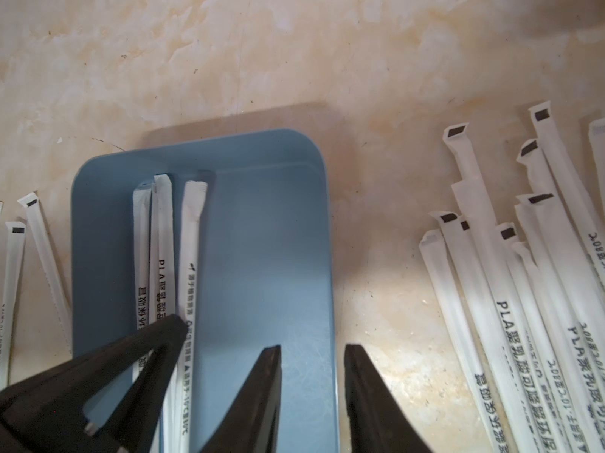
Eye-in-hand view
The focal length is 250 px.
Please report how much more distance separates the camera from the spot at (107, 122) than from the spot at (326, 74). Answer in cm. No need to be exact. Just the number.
5
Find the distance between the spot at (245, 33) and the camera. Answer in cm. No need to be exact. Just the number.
20
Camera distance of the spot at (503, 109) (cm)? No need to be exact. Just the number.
15
